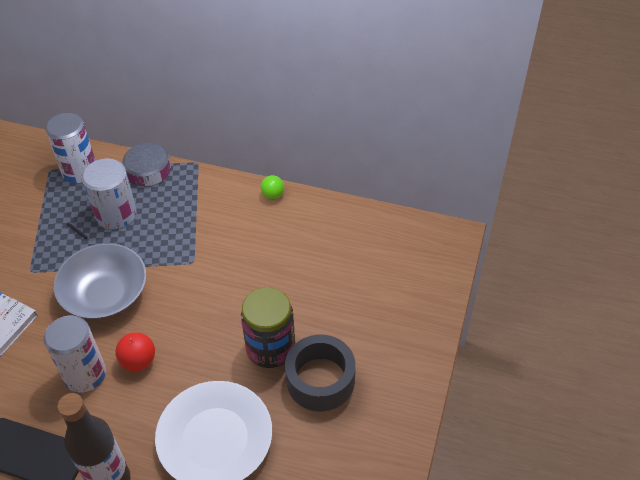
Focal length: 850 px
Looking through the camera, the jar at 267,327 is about four feet away.
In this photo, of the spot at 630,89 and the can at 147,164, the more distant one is the spot at 630,89.
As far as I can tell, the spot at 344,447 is four feet from the camera.
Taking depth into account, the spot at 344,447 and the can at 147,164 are two feet apart.
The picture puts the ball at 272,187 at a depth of five feet.
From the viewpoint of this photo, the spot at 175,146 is seven feet away.
